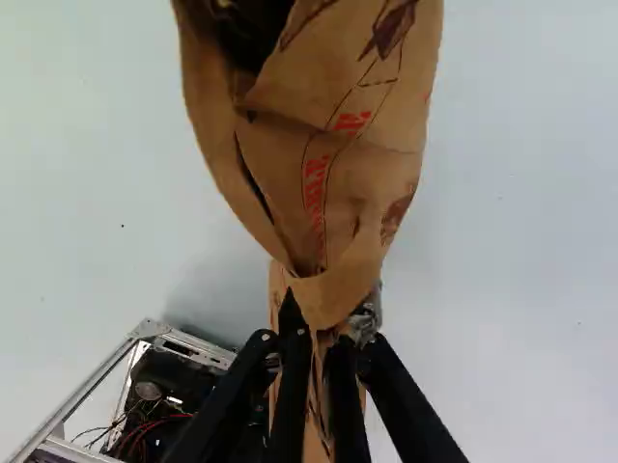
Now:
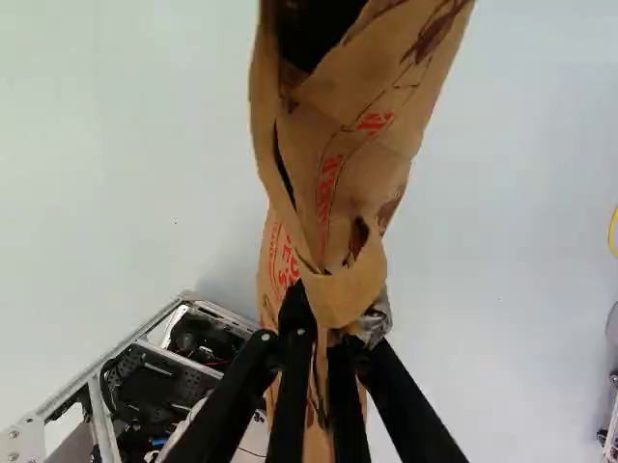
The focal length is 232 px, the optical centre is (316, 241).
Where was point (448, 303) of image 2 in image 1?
[509, 329]
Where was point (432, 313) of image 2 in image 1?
[483, 342]
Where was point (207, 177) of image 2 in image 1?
[152, 157]
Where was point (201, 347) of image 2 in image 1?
[167, 398]
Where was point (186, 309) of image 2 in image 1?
[147, 345]
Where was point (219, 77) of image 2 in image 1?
out of view
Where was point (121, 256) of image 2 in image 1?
[64, 268]
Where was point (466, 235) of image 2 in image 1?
[556, 239]
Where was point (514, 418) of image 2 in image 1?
[559, 444]
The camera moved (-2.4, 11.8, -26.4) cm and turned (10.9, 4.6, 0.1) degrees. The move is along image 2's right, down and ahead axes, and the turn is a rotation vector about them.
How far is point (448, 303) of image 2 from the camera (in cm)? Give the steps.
Match in image 1: (509, 329)
Lens distortion: small
Corrected for the turn = (509, 329) rotated by (-10.9, -4.6, -0.1) degrees = (495, 376)
Shift in y = 376 − 303 = 73 px
Pixels from centre = 376 − 241 = 135 px
Depth = (focal length × move down − pixels from centre × move ahead) / shift = (232 × 11.8 − 135 × (-26.4)) / 73 = (2737.6 − (-3564)) / 73 = 6301.6 / 73 = 86.3 cm
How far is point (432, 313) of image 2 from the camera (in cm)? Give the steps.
Match in image 1: (483, 342)
Lens distortion: small
Corrected for the turn = (483, 342) rotated by (-10.9, -4.6, -0.1) degrees = (472, 392)
Shift in y = 392 − 313 = 79 px
Pixels from centre = 392 − 241 = 151 px
Depth = (focal length × move down − pixels from centre × move ahead) / shift = (232 × 11.8 − 151 × (-26.4)) / 79 = (2737.6 − (-3986.4)) / 79 = 6724 / 79 = 85.1 cm
